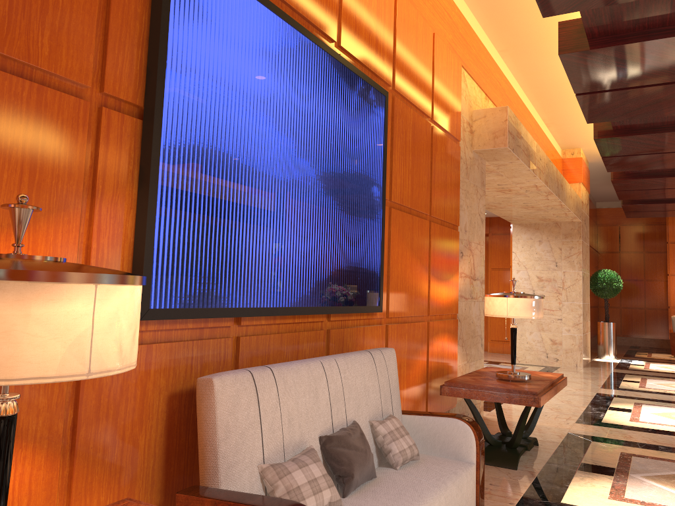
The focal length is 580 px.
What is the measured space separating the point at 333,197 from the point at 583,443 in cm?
357

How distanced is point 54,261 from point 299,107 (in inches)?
80.0

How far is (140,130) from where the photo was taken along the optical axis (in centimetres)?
209

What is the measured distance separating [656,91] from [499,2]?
175 centimetres

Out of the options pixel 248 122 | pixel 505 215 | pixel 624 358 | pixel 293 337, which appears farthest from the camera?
pixel 624 358

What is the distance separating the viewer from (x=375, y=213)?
368 centimetres

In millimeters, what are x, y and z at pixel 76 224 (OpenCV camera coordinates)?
(-829, -17, 1852)

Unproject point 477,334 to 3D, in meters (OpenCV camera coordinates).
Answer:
(1.44, 1.08, 6.01)

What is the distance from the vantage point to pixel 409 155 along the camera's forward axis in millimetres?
4331

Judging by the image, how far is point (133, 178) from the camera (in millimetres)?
2059

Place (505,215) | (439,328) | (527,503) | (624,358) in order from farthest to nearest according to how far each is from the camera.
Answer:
(624,358) > (505,215) > (439,328) > (527,503)

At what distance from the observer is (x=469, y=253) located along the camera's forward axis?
19.1ft

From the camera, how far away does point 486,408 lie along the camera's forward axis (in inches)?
260

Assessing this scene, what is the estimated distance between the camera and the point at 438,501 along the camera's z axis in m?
2.60

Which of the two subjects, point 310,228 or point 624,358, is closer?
point 310,228

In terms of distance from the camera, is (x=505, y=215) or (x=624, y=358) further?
(x=624, y=358)

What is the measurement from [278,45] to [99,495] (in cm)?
201

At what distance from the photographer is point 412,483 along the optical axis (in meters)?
2.65

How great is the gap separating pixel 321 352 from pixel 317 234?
2.12 ft

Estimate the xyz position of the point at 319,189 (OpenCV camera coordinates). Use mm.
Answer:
(-96, -212, 3079)

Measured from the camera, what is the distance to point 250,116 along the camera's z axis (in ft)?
8.44

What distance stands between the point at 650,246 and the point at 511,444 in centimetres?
1440
